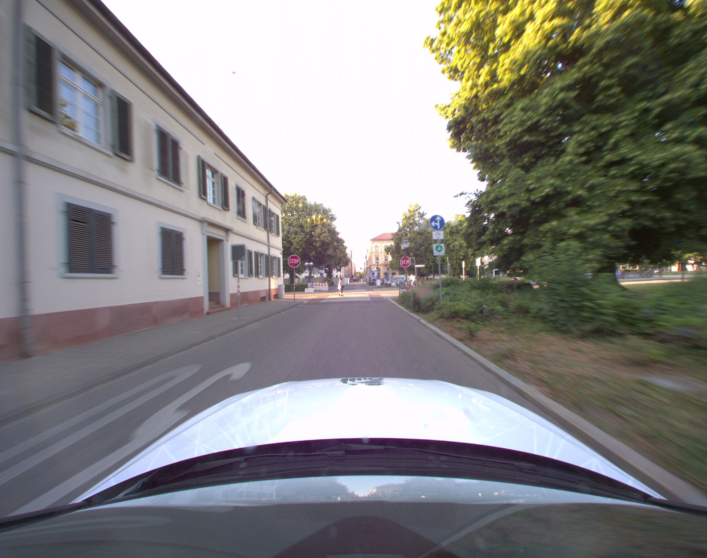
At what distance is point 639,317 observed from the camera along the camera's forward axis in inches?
198

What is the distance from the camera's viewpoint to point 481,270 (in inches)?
425

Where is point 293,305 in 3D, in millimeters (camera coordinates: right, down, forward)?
(-4027, 1735, 16306)

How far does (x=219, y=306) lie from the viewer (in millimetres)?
12882

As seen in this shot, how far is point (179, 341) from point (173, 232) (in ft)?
15.7

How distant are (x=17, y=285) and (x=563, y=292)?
10990mm

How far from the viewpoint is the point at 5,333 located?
16.4 feet

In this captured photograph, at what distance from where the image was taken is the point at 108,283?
711 centimetres

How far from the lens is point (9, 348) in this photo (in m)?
5.06

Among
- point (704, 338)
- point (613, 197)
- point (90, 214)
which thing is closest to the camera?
point (704, 338)

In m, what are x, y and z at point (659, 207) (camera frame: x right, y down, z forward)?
(9.09, -2.09, 7.99)

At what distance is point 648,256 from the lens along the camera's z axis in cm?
1160

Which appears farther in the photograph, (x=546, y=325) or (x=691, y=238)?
(x=691, y=238)

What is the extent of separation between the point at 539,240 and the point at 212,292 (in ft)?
46.5

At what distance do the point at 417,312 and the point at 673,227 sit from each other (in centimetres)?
882

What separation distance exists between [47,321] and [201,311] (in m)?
5.46

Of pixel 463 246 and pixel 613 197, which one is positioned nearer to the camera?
pixel 613 197

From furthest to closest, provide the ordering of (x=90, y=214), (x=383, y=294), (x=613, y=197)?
(x=383, y=294)
(x=613, y=197)
(x=90, y=214)

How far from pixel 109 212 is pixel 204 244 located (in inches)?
171

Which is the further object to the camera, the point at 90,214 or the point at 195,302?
the point at 195,302

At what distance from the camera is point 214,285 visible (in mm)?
13208

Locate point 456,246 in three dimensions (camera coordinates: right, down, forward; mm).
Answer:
(13583, -4246, 36693)

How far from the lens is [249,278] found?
16065 mm
